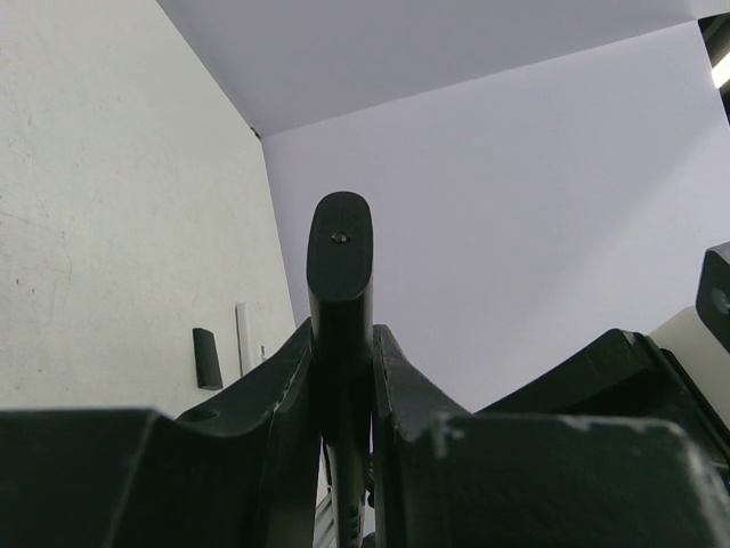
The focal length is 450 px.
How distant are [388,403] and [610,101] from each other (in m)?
1.02

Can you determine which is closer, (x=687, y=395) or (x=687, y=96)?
(x=687, y=395)

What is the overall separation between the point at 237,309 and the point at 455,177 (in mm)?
535

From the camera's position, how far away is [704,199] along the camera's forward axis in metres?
0.84

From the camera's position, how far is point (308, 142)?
975 millimetres

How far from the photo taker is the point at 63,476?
31 millimetres

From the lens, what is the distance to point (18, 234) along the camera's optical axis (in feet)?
0.90

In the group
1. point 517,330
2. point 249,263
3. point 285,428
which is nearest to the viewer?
point 285,428

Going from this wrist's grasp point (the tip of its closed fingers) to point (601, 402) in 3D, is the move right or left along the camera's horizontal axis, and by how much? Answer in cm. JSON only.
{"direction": "right", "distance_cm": 10.2}

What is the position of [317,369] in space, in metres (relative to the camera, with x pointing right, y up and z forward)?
(-0.010, -0.021, 0.103)

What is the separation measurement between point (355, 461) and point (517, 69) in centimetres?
99.3

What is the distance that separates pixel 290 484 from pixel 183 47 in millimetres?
706

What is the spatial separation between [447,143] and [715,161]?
0.51 metres

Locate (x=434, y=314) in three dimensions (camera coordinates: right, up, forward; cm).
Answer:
(13.6, -6.7, 86.0)

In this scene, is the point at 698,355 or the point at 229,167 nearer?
the point at 698,355

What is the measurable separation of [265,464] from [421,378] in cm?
4.5

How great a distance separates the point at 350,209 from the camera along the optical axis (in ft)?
0.34

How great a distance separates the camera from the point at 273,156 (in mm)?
980

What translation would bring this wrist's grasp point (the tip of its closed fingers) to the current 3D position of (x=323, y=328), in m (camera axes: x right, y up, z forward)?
(-0.003, 0.007, -0.057)

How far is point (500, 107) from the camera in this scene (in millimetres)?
920

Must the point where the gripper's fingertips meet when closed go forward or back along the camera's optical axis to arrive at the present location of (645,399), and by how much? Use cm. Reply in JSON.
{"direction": "forward", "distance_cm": 2.9}

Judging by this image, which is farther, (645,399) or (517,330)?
(517,330)

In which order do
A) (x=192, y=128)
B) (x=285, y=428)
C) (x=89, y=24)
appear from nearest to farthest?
(x=285, y=428)
(x=89, y=24)
(x=192, y=128)

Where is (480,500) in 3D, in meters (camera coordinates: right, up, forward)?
(0.008, -0.015, 0.030)

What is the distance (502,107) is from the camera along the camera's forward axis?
920mm

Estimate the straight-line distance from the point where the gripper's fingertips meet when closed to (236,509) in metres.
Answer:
0.10

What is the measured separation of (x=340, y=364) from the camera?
99 mm
